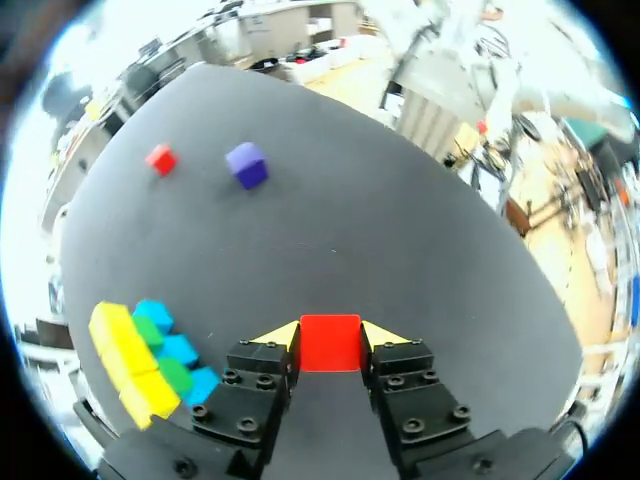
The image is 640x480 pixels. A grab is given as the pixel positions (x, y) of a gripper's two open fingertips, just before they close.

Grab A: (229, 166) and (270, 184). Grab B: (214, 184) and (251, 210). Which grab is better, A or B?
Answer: A

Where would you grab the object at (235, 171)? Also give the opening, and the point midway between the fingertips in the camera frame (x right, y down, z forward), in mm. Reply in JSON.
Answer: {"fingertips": [[229, 185], [272, 157]], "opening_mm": 53, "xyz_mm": [-81, -76, 197]}

